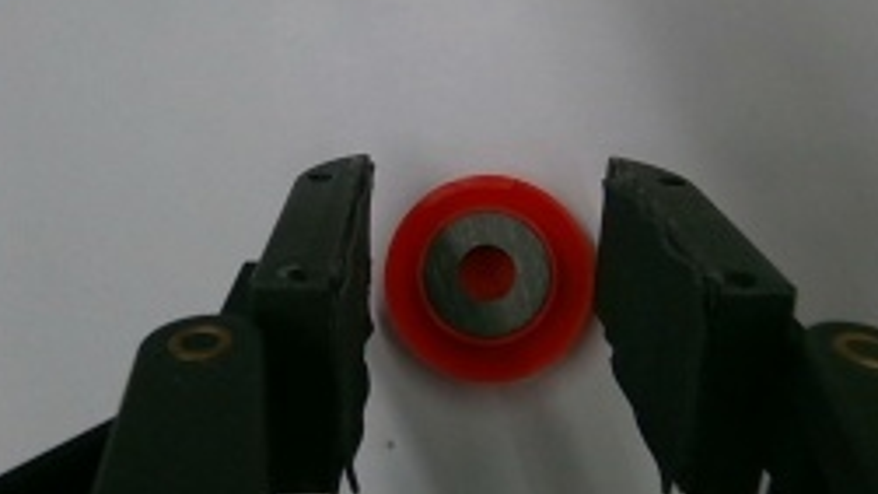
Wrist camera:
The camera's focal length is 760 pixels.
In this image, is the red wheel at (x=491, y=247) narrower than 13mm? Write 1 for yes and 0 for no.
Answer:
0
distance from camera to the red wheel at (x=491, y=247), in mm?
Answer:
Around 109mm
